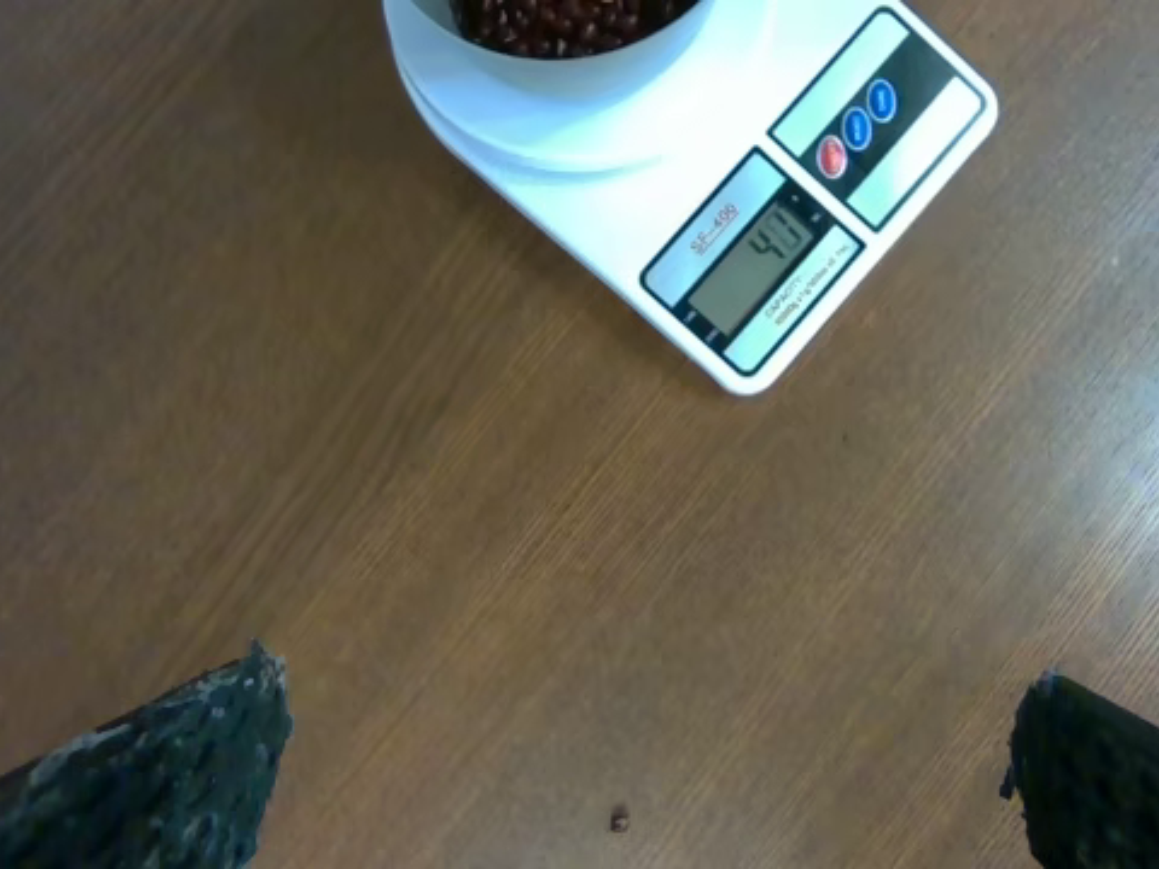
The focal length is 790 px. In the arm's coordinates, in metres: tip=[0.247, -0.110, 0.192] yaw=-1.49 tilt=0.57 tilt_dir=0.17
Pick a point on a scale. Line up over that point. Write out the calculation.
Scale: at (727, 155)
Spot straight below the gripper: (690, 584)
Offset right in the picture ≈ 0.014 m
Offset up in the picture ≈ 0.158 m
Picture right, in the arm's axes = (cos(yaw), sin(yaw)) = (cos(-1.49), sin(-1.49)) = (0.081, -0.997)
Picture up, in the arm's axes = (-sin(yaw), cos(yaw)) = (0.997, 0.081)
Move = offset right * picture right + offset up * picture up = 0.014 * (0.081, -0.997) + 0.158 * (0.997, 0.081) = (0.159, -0.001) m
New position = tip + move = (0.247, -0.110) + (0.159, -0.001) = (0.406, -0.111) m
Length of the move = sqrt(0.159^2 + (-0.001)^2) = 0.159 m
Lined up already (within 0.02 m)? 0.159 >= 0.02, so no
